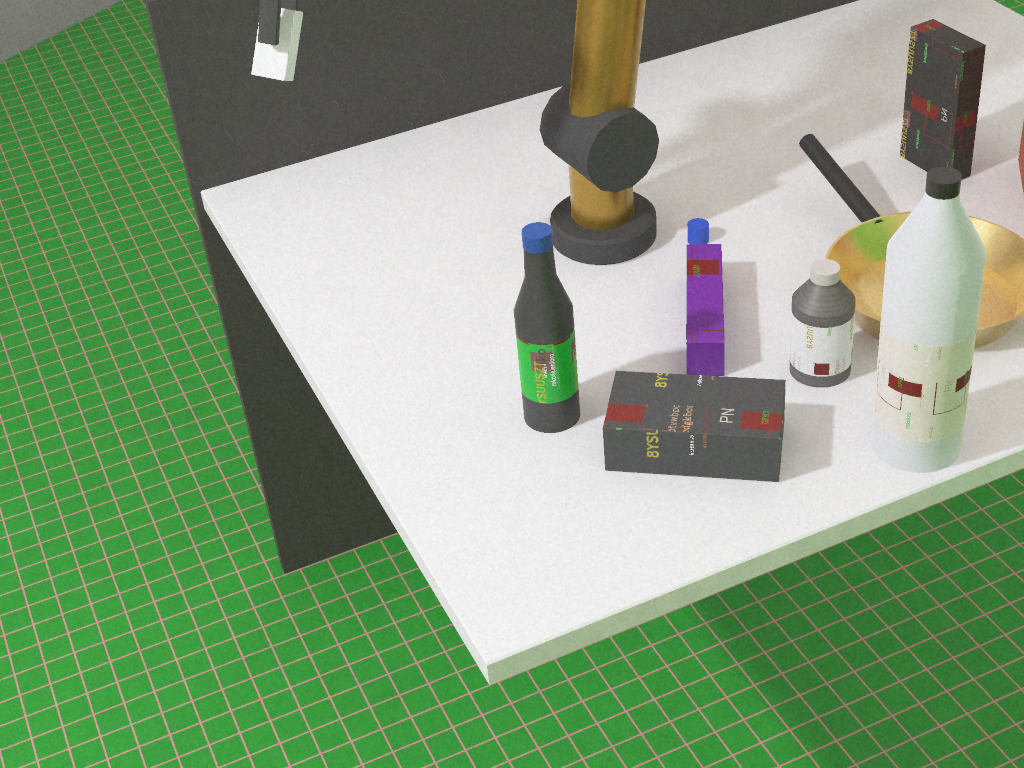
**Question:** please estimate depth for the spot at pixel <614, 242>
[m] Roughly is fine.
**Answer:** The camera is 1.8 m from the spot at pixel <614, 242>.

**Question:** Who's farther from the camera here, the bottle seen at <928, 330> or the cylinder seen at <698, 231>?
**Answer:** The cylinder, I'd say.

**Question:** What's the depth of the box seen at <281, 53> in this frame, in m? Roughly is fine.
**Answer:** It's 1.5 m away.

**Question:** Measure the box seen at <281, 53> to the bottle seen at <928, 330>, straight line. [m] Roughly is fine.
**Answer:** They're about 0.7 m apart.

**Question:** how far is it the spot at pixel <578, 294> to the spot at pixel <868, 385>
[m] Roughly is fine.
**Answer:** It's about 0.4 m.

**Question:** The spot at pixel <868, 385> — depth, in m? Roughly is fine.
**Answer:** Maybe 1.6 m.

**Question:** What's the distance from my viewpoint to the spot at pixel <657, 45>, in m? Roughly is fine.
**Answer:** That's 2.3 m.

**Question:** Between the spot at pixel <953, 196> and the spot at pixel <830, 331>, which is nearer the lens?
**Answer:** That's the spot at pixel <953, 196>.

